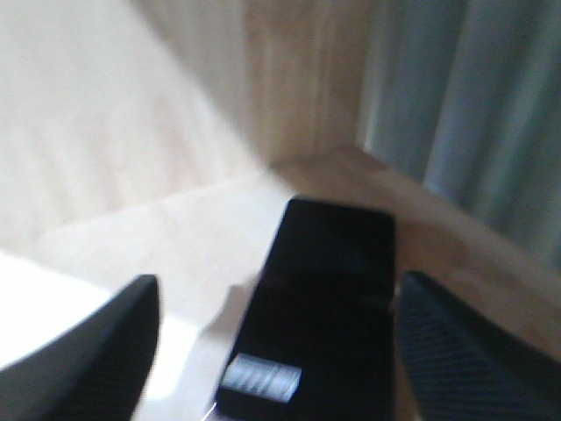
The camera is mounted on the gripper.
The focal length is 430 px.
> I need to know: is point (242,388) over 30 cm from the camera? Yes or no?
no
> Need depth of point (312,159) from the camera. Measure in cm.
38.9
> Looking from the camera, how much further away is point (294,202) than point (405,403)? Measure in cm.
12.4
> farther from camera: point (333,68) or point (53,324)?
point (333,68)
